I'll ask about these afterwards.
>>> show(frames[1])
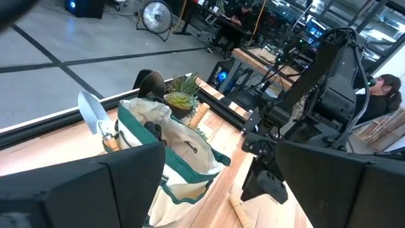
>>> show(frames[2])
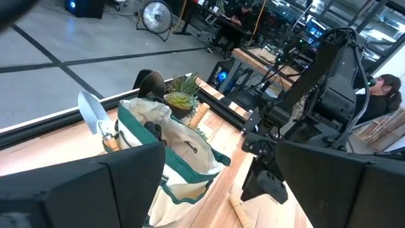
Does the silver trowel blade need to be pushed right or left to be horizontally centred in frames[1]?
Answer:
right
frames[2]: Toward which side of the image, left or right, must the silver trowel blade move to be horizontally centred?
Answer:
right
